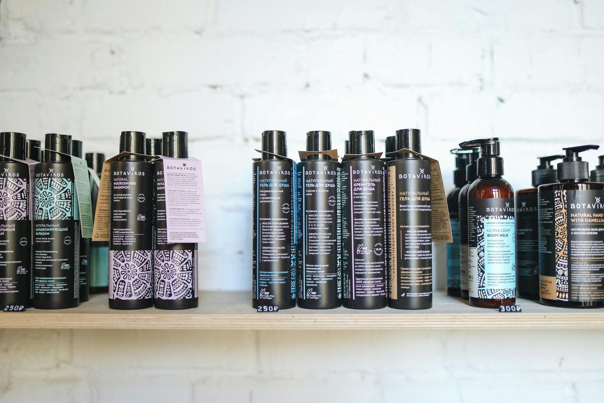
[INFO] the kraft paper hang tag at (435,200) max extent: 9.8cm
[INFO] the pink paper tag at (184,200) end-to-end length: 8.7cm
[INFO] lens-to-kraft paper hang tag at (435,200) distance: 63.5cm
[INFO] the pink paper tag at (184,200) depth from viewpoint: 60.3cm
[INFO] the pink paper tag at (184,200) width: 3.8cm
